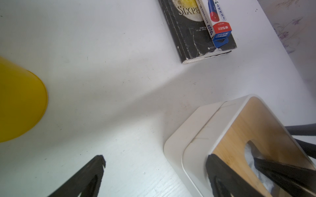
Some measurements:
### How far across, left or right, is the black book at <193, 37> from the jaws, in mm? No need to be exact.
right 78

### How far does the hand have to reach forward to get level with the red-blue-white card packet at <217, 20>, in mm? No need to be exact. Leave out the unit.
221

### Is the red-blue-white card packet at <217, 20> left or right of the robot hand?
right

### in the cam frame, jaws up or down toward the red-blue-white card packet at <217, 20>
up

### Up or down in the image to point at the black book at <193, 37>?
up

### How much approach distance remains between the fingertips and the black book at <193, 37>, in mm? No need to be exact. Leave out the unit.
197

